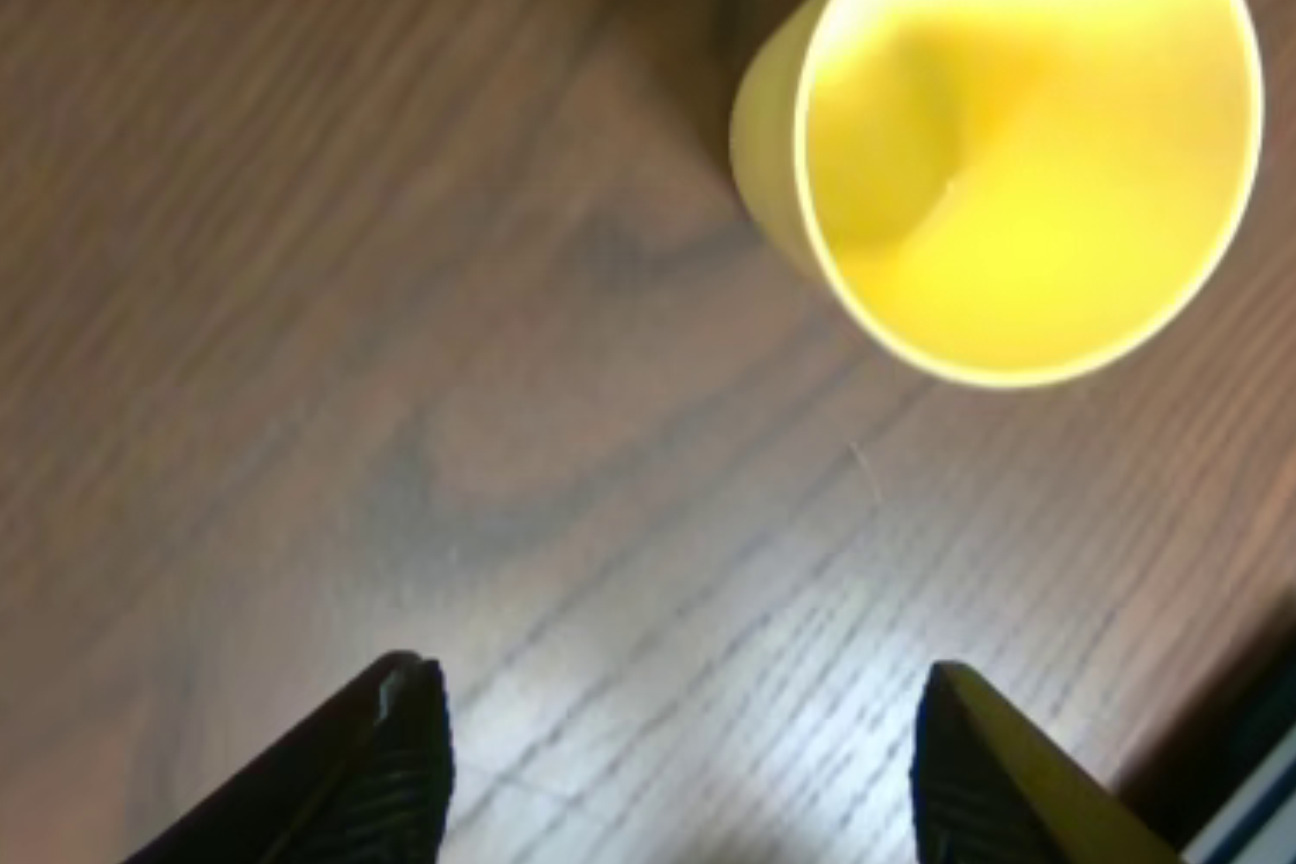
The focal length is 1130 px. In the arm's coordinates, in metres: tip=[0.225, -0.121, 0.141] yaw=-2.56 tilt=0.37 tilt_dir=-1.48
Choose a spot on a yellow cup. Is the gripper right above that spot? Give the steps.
Yellow cup: pixel (997, 115)
Where the gripper would land: (542, 429)
Gap right in the picture ≈ 0.095 m
Gap up in the picture ≈ 0.068 m
Picture right, in the arm's axes = (cos(yaw), sin(yaw)) = (cos(-2.56), sin(-2.56)) = (-0.836, -0.549)
Picture up, in the arm's axes = (-sin(yaw), cos(yaw)) = (0.549, -0.836)
Move = gap right · picture right + gap up · picture up = 0.095 · (-0.836, -0.549) + 0.068 · (0.549, -0.836) = (-0.042, -0.109) m
Goal = tip + move = (0.225, -0.121) + (-0.042, -0.109) = (0.183, -0.230) m
Distance to move = √((-0.042)² + (-0.109)²) = 0.117 m
Lined up (within 0.02 m)? 0.117 ≥ 0.02, so no
